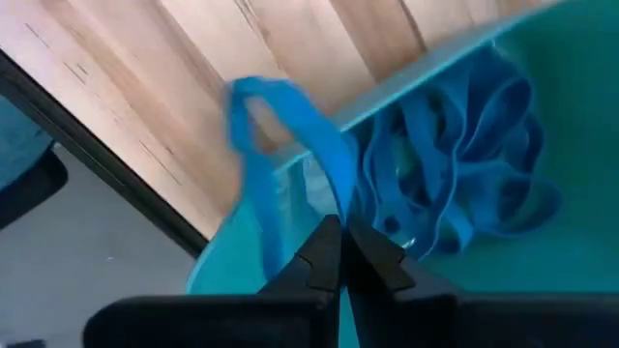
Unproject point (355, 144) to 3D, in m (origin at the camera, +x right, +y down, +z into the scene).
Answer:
(0.029, -0.021, 0.227)

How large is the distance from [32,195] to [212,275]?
1.446 ft

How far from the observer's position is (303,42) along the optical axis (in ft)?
0.69

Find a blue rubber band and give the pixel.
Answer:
[280, 145]

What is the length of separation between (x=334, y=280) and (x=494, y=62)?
0.739ft

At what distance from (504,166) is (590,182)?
5.6 centimetres

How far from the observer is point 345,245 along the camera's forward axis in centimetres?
8.6

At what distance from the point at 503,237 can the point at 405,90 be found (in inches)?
6.88

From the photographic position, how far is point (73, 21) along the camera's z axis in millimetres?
186

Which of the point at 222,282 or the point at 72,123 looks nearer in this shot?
the point at 222,282

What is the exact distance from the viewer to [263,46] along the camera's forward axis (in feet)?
0.68

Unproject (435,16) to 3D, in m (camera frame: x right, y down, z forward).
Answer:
(0.084, -0.109, 0.217)

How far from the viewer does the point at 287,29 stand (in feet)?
0.68

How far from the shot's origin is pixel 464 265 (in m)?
0.26

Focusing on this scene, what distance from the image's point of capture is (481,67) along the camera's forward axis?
22.2cm

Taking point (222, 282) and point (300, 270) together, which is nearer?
point (300, 270)

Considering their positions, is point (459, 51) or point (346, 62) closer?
point (459, 51)

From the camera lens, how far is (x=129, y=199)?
0.24m
